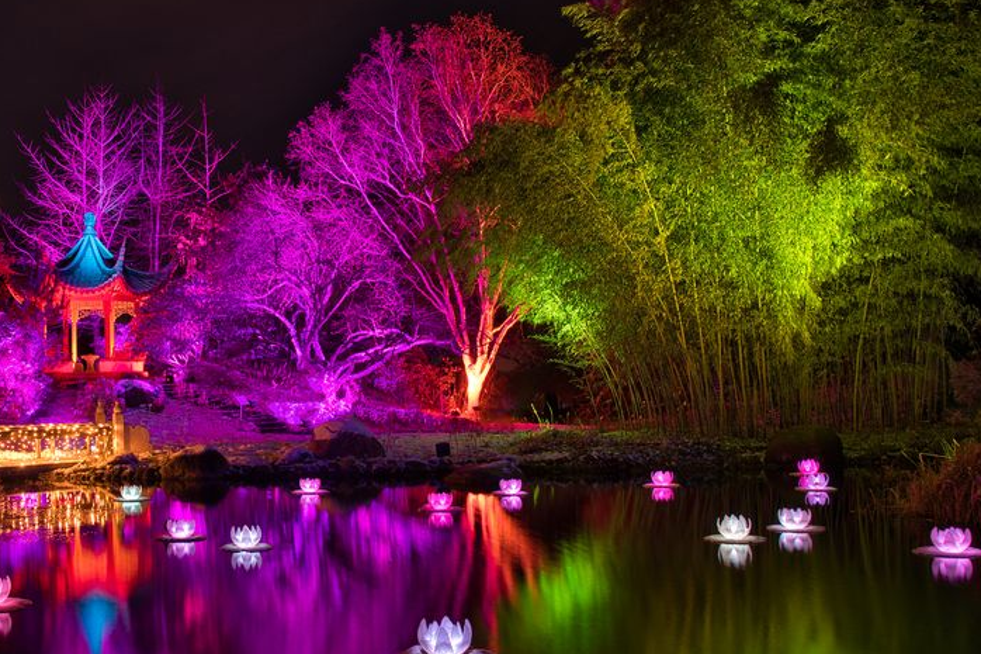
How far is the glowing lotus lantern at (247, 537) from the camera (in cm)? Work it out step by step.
Edge pixels: (225, 546), (271, 547)
Actual size ≈ 29.6 cm
Size in pixels = √((271 − 225)² + (547 − 546)²) = 46 px
Focal length ≈ 1110 px
Depth = focal length × actual size ÷ size in pixels = 1110 × 29.6 ÷ 46 = 714.3 cm
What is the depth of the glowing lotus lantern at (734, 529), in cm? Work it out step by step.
Edge pixels: (704, 539), (764, 540)
Actual size ≈ 37.9 cm
Size in pixels = √((764 − 704)² + (540 − 539)²) = 60 px
Depth = focal length × actual size ÷ size in pixels = 1110 × 37.9 ÷ 60 = 701.1 cm
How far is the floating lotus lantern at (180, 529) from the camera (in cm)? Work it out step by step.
Edge pixels: (160, 536), (205, 536)
Actual size ≈ 30.2 cm
Size in pixels = 205 − 160 = 45 px
Depth = focal length × actual size ÷ size in pixels = 1110 × 30.2 ÷ 45 = 744.9 cm
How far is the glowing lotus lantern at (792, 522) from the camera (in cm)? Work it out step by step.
Edge pixels: (766, 528), (824, 529)
Actual size ≈ 38.0 cm
Size in pixels = √((824 − 766)² + (529 − 528)²) = 58 px
Depth = focal length × actual size ÷ size in pixels = 1110 × 38.0 ÷ 58 = 727.2 cm
